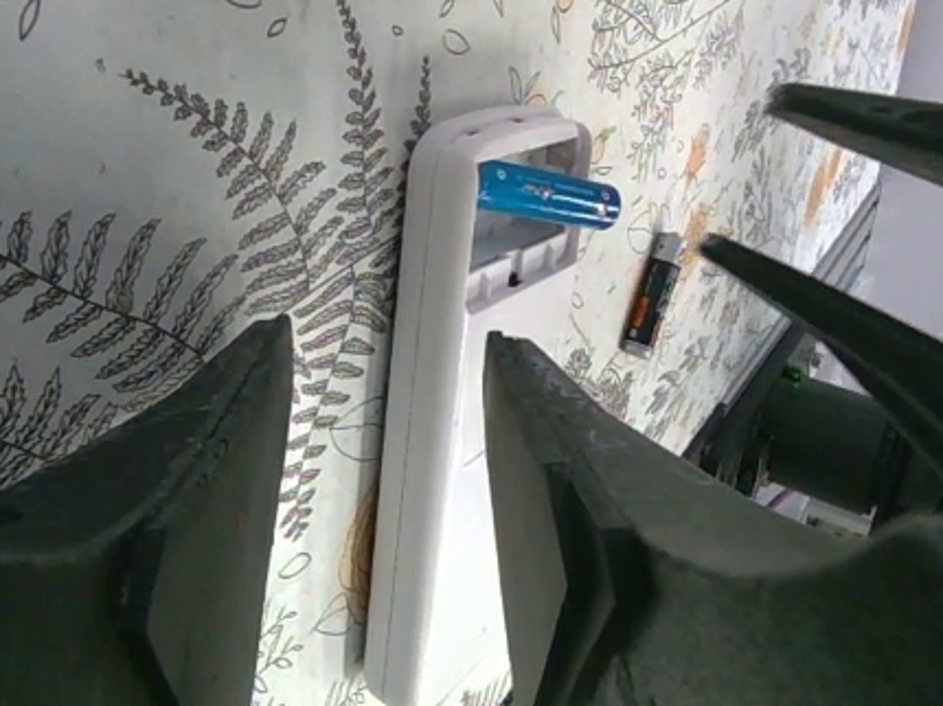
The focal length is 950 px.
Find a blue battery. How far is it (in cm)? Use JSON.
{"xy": [529, 191], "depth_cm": 18.1}
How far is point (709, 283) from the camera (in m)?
0.39
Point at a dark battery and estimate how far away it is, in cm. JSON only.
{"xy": [665, 251], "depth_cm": 31.2}
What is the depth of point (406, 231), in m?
0.18
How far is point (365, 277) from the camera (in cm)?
17.8
